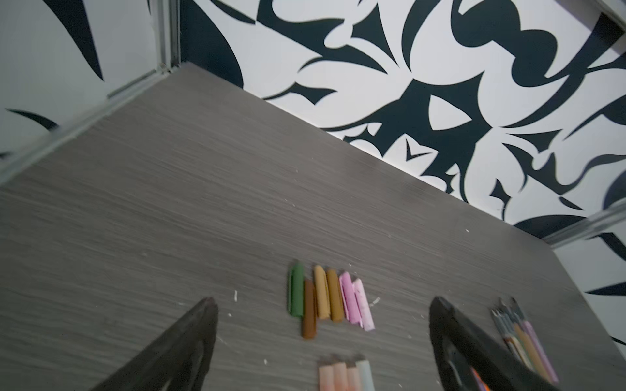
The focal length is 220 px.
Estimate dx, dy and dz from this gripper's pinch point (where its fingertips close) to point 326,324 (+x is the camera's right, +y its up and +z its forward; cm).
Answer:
(0.7, -10.6, 17.2)

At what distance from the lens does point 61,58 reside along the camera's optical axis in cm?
29.7

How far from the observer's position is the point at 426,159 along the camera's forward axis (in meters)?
0.590

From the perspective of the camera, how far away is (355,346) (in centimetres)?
26.5

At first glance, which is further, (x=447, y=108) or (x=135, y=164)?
(x=447, y=108)

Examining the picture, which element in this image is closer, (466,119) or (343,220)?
(343,220)

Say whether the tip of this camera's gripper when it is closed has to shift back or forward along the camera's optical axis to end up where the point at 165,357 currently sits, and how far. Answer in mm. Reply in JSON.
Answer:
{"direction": "back", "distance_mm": 29}

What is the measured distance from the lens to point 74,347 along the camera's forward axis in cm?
17.6

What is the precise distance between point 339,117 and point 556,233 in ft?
2.632

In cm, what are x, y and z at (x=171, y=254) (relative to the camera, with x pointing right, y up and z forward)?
(-16.6, -7.0, 24.2)

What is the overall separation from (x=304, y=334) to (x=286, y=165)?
254mm

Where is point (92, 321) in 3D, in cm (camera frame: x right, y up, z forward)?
(-19.7, -10.9, 18.8)

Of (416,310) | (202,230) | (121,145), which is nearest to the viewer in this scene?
(202,230)

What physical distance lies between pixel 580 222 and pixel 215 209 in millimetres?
1019

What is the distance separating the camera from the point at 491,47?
0.422 m

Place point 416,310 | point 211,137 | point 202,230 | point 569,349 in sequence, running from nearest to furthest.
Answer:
point 202,230 < point 416,310 < point 211,137 < point 569,349

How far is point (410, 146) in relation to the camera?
57.1 centimetres

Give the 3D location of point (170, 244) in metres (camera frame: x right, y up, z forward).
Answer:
(-0.171, -0.062, 0.248)

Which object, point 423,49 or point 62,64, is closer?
point 62,64

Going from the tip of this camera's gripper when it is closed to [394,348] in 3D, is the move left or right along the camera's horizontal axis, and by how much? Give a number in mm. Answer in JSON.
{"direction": "right", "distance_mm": 96}

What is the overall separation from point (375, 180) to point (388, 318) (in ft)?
0.878

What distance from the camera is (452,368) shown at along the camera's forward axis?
3.14 inches

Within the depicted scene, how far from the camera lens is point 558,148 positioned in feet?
1.758

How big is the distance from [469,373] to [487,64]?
544 millimetres

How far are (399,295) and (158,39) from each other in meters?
0.634

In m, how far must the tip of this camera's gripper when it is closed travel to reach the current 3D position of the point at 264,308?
0.184

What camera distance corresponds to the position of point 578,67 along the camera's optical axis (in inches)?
16.85
